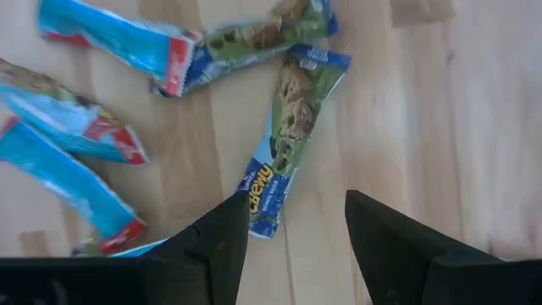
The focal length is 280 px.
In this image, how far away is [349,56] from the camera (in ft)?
0.583

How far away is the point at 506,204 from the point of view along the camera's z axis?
179mm

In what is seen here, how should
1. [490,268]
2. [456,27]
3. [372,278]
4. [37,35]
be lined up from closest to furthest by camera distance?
[490,268] → [372,278] → [456,27] → [37,35]

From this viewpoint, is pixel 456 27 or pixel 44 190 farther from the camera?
pixel 44 190

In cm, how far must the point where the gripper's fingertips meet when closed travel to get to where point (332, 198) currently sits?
8.8

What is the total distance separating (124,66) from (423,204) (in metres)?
0.235

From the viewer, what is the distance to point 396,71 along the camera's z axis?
0.182 meters

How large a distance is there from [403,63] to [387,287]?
0.506 ft

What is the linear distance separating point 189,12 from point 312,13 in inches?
3.59

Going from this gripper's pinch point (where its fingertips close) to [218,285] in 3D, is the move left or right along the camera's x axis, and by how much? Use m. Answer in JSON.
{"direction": "left", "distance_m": 0.024}

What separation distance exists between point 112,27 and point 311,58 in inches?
4.85

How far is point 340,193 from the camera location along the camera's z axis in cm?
19.0

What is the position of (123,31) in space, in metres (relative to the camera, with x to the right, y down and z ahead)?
(-0.090, -0.074, 0.164)

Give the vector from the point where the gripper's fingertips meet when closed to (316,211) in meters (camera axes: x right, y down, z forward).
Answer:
(0.020, 0.021, 0.084)

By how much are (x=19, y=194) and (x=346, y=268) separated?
0.261 m

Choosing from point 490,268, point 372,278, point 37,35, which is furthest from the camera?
point 37,35

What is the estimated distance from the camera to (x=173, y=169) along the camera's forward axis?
0.203m

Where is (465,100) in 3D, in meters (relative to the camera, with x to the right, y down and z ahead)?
(0.126, -0.036, 0.178)

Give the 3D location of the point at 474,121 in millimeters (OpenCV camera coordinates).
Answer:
(133, -22, 179)

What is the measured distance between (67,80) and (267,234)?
0.624ft

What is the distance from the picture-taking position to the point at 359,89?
185 mm

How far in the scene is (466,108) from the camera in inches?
7.04

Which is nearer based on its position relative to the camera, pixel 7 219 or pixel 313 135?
pixel 313 135

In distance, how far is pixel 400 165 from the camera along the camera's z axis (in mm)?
185

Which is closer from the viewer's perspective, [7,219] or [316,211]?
[316,211]

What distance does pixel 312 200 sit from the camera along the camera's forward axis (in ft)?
0.632

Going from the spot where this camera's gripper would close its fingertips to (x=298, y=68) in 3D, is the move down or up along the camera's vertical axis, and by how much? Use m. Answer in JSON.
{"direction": "up", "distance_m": 0.074}
